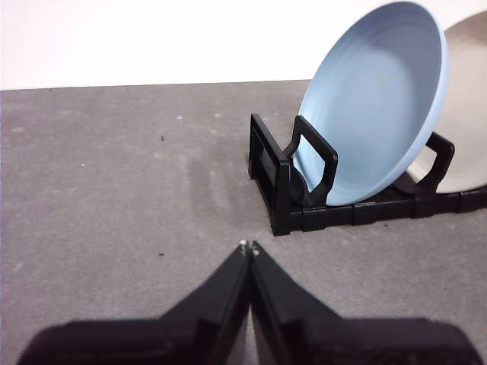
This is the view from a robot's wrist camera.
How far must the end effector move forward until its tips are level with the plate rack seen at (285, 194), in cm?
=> 17.0 centimetres
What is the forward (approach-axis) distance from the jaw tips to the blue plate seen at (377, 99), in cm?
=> 23.7 centimetres
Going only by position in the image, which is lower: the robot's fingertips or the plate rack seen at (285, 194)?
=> the robot's fingertips
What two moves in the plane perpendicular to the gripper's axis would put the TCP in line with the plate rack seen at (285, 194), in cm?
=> right by 3.3 centimetres, down by 4.6 centimetres
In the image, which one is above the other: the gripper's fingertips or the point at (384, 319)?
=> the gripper's fingertips
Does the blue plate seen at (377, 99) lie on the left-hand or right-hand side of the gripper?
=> right
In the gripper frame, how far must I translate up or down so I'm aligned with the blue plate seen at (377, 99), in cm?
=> up by 2.8 centimetres
